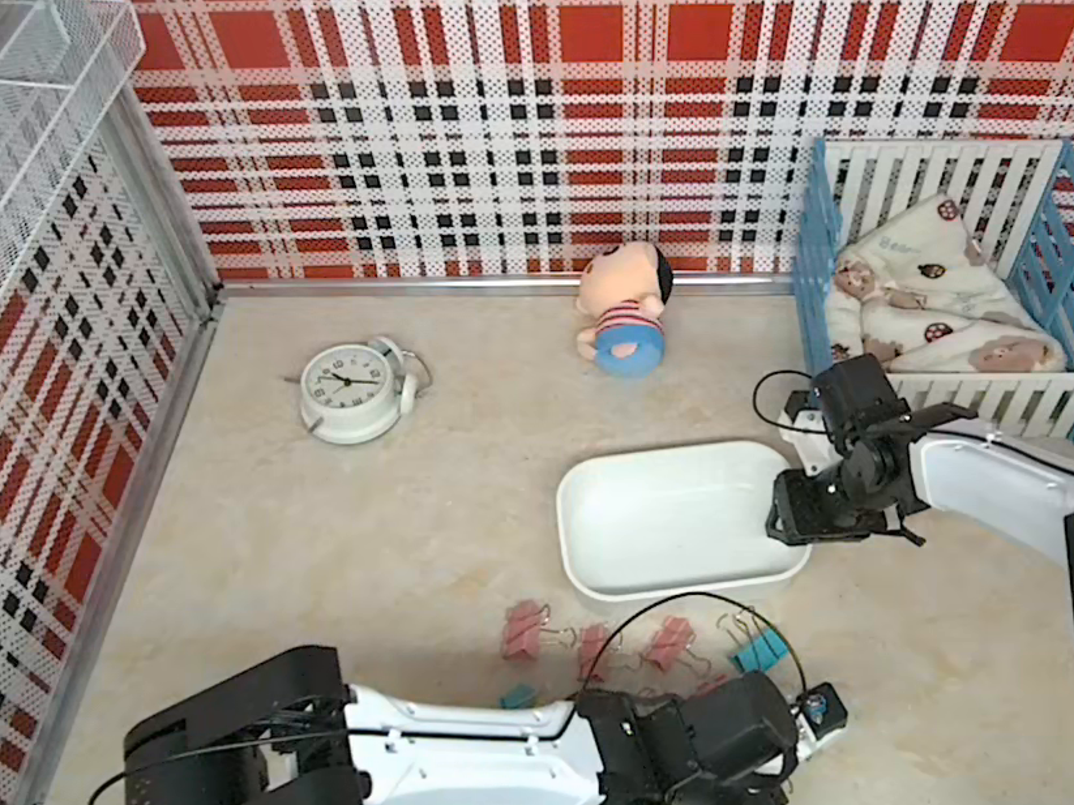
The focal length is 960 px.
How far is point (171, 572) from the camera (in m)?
0.99
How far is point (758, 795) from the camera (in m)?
0.72
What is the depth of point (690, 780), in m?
0.62
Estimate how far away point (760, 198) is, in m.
1.21
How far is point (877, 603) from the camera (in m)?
0.96
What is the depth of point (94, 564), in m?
1.04
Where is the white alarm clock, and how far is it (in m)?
(352, 394), 1.075 m
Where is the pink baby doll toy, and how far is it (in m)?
(625, 286), 1.131 m
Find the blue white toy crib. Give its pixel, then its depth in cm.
(975, 274), 118.3 cm
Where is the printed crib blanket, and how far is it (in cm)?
(920, 292), 119.1 cm
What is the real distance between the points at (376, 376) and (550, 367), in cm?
20.3
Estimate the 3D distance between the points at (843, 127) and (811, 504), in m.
0.48
